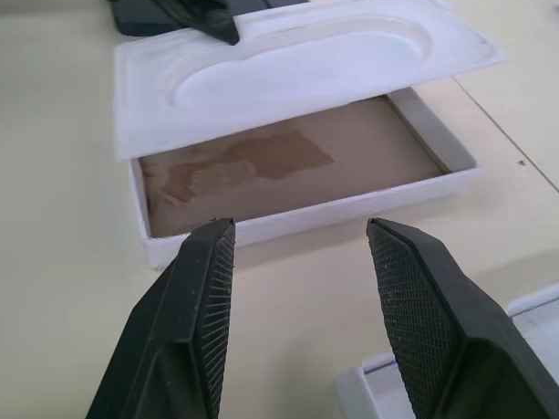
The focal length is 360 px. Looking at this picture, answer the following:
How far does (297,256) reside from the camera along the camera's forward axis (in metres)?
0.18

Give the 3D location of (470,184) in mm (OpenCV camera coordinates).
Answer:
(112, -15, 213)

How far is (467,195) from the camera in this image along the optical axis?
210mm

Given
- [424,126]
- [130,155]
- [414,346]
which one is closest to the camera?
[414,346]

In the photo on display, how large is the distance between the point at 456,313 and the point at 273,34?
0.576ft

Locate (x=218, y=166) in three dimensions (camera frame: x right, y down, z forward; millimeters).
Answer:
(-34, -24, 202)

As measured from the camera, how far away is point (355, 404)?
0.13 m

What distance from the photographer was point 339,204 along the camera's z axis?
0.18m

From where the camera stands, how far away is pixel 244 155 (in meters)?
0.21

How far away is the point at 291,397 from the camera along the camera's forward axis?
138 millimetres

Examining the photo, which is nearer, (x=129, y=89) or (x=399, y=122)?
(x=129, y=89)

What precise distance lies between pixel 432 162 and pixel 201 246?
0.633ft

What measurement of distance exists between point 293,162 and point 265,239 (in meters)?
0.06

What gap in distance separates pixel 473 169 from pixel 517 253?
5.2cm

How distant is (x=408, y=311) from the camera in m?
0.07

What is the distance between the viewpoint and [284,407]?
0.14 meters

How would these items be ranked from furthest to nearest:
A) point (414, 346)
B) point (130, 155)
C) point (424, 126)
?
1. point (424, 126)
2. point (130, 155)
3. point (414, 346)

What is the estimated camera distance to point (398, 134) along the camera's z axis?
240 mm

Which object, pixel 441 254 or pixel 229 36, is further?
pixel 229 36

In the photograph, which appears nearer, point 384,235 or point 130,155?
point 384,235

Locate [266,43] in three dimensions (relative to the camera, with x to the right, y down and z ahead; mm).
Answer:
(-7, -89, 191)

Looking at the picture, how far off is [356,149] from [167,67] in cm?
11.9

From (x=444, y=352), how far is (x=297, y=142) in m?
0.17
